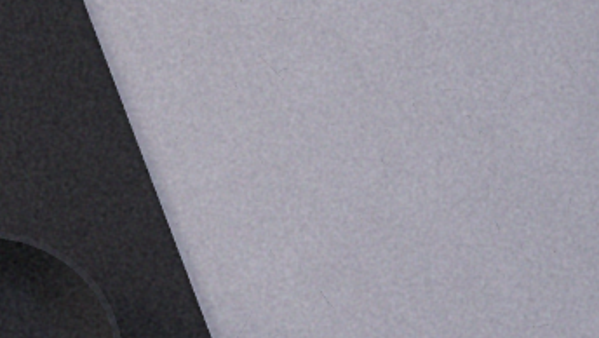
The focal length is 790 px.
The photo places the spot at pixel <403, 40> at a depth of 475 mm.
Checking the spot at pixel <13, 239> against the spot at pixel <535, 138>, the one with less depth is the spot at pixel <13, 239>.
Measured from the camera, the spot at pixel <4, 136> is 389 mm away.
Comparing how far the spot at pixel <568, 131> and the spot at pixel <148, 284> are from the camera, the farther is the spot at pixel <568, 131>.
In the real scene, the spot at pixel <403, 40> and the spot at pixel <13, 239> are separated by 249 mm, point to point.
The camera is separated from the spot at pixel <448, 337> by 430 mm.
